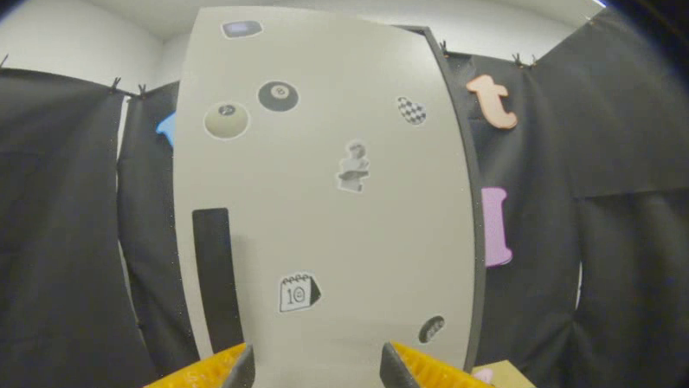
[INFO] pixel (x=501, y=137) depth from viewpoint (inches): 35.7
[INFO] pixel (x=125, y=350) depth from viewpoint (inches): 27.3
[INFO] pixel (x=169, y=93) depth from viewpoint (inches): 39.4
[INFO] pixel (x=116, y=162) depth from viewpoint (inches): 35.7
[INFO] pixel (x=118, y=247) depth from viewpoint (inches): 33.3
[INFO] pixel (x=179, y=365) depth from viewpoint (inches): 30.8
